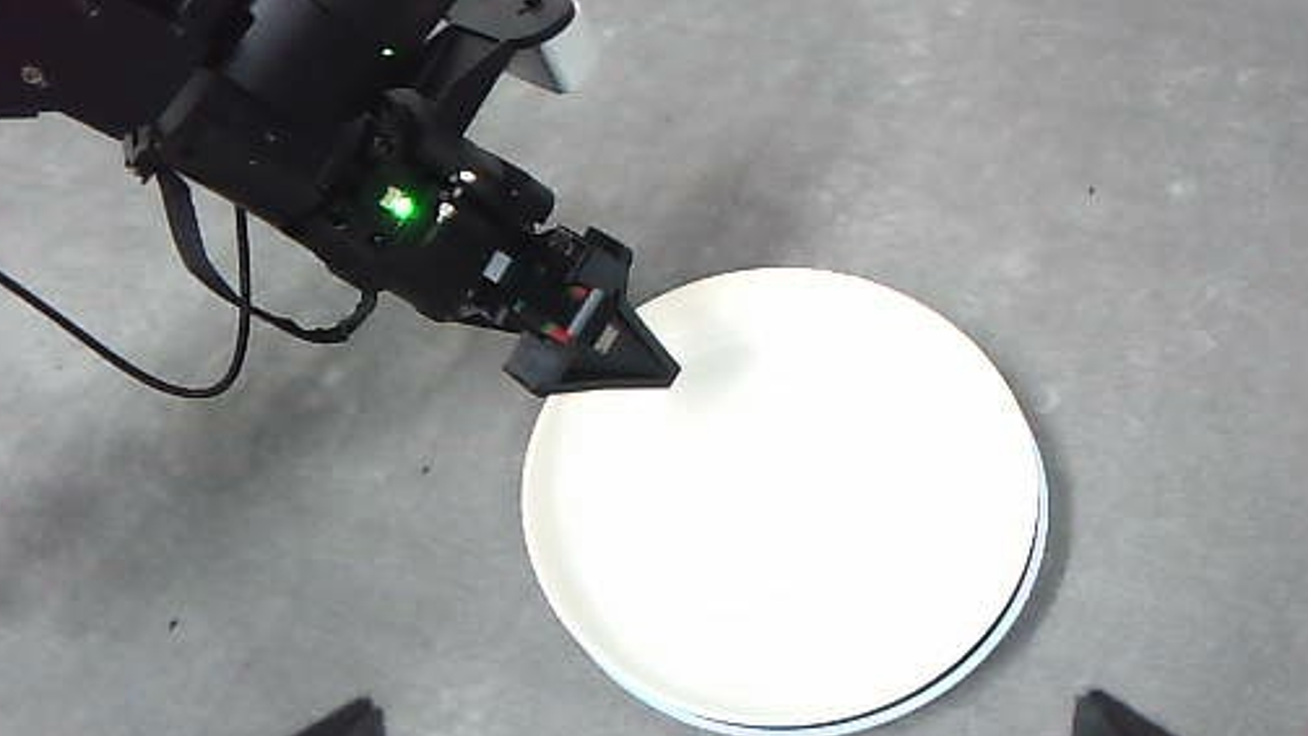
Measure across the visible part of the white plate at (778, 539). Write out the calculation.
Physical size ~ 20.3 cm
Opposite edges: (614, 680), (960, 334)
Size in pixels = sqrt((960 - 614)**2 + (680 - 334)**2) = 489 px
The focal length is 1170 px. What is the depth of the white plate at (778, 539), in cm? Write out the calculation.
Distance from the camera = focal length * physical size / size in pixels = 1170 * 20.3 / 489 = 48.6 cm
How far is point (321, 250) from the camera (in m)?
0.38
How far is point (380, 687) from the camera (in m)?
0.47
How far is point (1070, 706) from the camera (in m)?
0.43
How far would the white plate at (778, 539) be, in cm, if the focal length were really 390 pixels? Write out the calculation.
Distance from the camera = focal length * physical size / size in pixels = 390 * 20.3 / 489 = 16.2 cm
